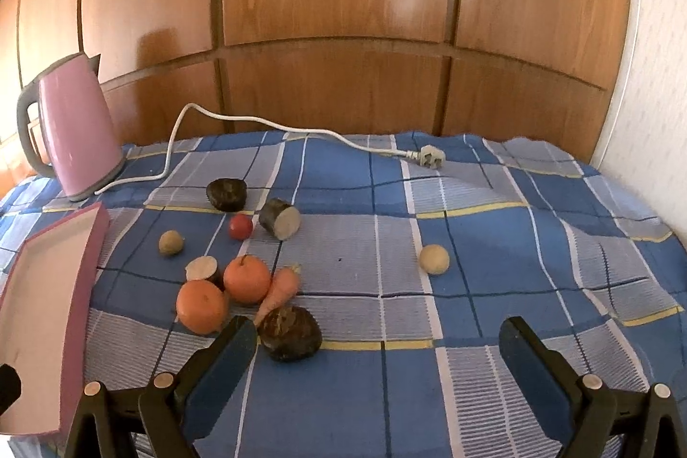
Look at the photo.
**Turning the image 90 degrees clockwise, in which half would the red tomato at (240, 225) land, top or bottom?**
top

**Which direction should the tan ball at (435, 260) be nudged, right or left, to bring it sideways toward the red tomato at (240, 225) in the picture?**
left

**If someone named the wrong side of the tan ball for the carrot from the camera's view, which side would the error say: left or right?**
right

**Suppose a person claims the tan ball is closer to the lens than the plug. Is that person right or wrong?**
right

